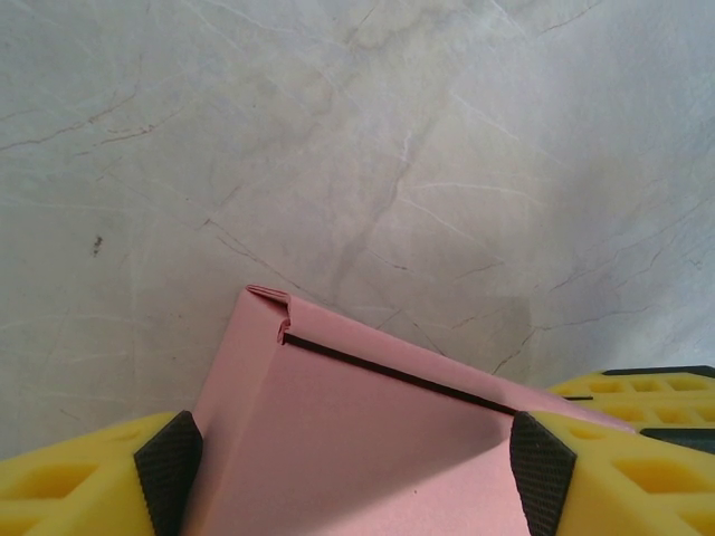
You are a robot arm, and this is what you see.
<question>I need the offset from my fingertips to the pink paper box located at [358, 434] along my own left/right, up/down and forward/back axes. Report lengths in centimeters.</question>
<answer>right: 0.0 cm, up: 0.8 cm and back: 0.8 cm</answer>
